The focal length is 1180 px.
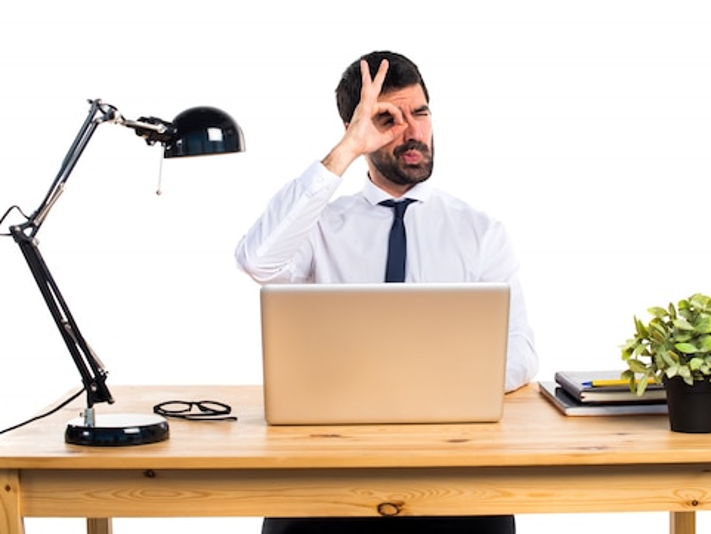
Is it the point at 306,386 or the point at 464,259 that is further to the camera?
the point at 464,259

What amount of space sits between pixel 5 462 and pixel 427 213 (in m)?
1.67

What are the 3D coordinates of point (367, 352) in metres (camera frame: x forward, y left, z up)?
(2.41, -0.02, -0.18)

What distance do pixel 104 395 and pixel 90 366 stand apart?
67mm

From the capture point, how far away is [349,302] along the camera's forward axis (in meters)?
2.38

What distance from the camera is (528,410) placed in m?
2.64

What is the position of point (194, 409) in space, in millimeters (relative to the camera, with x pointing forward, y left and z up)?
(2697, 368, -324)

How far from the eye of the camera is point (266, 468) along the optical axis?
227 centimetres

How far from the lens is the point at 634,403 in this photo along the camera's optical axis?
2.62 m

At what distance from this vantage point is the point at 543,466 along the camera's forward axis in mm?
2282

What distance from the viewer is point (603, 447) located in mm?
2271

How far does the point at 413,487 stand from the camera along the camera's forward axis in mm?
2282

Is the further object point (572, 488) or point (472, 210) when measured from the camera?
point (472, 210)

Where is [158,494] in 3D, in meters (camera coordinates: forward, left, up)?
(2.29, 0.38, -0.44)

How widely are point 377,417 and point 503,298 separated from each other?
367 mm

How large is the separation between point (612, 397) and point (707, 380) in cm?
28

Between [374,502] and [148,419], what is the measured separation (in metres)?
0.51

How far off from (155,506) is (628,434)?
3.14ft

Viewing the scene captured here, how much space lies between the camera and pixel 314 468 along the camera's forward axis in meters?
2.27

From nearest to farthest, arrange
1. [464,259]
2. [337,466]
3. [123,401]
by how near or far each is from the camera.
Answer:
[337,466]
[123,401]
[464,259]

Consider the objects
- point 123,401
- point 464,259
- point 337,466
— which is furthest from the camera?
point 464,259

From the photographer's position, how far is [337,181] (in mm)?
2791
